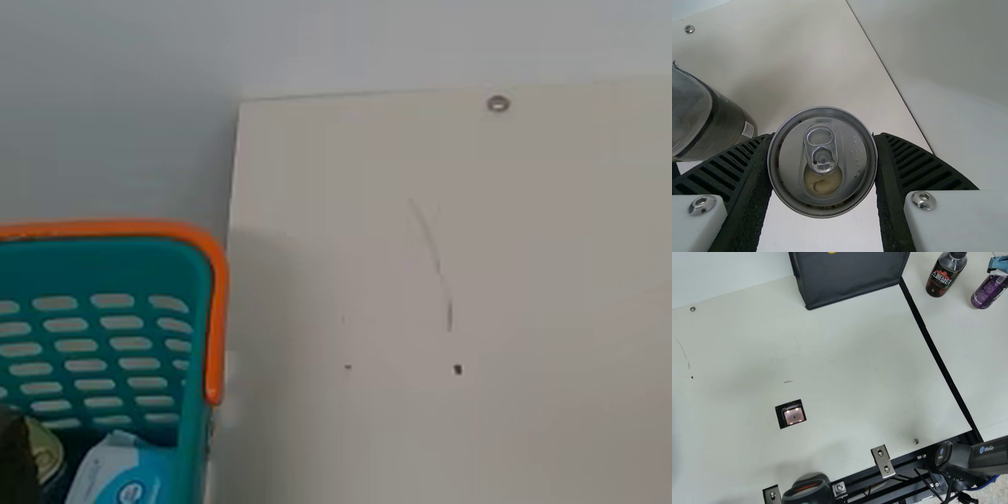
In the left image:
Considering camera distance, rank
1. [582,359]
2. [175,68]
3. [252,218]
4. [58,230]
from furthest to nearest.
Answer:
1. [175,68]
2. [252,218]
3. [58,230]
4. [582,359]

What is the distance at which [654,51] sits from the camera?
1.950 ft

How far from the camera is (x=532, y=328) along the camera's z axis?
49.2 cm

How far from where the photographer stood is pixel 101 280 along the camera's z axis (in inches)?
20.88

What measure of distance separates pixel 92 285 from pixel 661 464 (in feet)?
1.049

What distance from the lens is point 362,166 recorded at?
1.914 ft

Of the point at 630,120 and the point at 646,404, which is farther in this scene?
the point at 630,120

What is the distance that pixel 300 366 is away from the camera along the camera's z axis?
494 millimetres

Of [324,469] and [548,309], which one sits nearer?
[324,469]

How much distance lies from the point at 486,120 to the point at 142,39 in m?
0.218

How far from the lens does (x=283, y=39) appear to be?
0.597 metres

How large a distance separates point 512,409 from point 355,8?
0.265 meters

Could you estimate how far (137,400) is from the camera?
59.9 centimetres

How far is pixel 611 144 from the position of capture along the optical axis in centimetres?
57.4

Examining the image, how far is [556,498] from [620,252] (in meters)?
0.159

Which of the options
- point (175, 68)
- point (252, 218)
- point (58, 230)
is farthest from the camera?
point (175, 68)

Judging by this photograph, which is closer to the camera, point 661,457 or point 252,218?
point 661,457

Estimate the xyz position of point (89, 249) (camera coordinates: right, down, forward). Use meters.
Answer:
(-0.129, 0.000, 0.515)

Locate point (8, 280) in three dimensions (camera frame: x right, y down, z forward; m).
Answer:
(-0.178, 0.017, 0.534)

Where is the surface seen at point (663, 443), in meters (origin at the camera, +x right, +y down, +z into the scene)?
(0.161, 0.094, 0.440)

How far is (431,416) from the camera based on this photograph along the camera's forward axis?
0.464 metres

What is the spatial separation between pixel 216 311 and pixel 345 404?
0.280ft

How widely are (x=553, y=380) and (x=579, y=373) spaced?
0.58 inches
